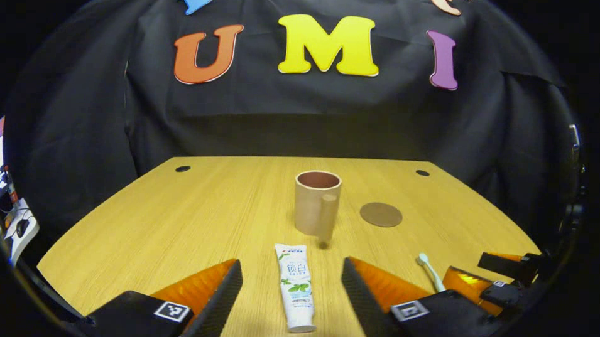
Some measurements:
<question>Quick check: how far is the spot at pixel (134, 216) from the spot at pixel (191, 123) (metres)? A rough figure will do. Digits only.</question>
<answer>0.45</answer>
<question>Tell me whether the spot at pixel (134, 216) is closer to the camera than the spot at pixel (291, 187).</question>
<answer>Yes</answer>
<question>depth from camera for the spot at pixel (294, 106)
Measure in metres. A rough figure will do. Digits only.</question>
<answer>0.64</answer>
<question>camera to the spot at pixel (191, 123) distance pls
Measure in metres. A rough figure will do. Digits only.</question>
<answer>0.65</answer>
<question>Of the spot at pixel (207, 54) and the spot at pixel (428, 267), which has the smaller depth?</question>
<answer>spot at pixel (428, 267)</answer>
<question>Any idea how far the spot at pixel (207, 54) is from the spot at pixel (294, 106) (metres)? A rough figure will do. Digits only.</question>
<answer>0.41</answer>
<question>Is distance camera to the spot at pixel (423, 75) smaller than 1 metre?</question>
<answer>Yes</answer>
